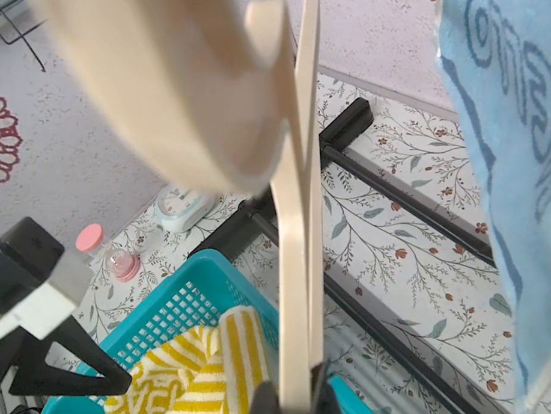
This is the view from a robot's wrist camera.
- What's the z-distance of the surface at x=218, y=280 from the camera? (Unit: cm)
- The camera is 53.2 centimetres from the surface at x=218, y=280.
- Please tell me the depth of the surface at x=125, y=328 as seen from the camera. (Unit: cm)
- The camera is 50.6 centimetres from the surface at x=125, y=328.
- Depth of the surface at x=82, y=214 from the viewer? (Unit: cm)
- Somewhere near 79.2 centimetres.
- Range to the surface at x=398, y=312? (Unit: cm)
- 50.4 centimetres.
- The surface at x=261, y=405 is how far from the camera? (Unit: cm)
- Maybe 8.6 centimetres.
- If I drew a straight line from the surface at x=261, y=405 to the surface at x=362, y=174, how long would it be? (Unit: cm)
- That's roughly 54.0 centimetres.
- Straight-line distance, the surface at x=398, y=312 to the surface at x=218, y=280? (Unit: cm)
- Roughly 23.1 centimetres in a straight line.
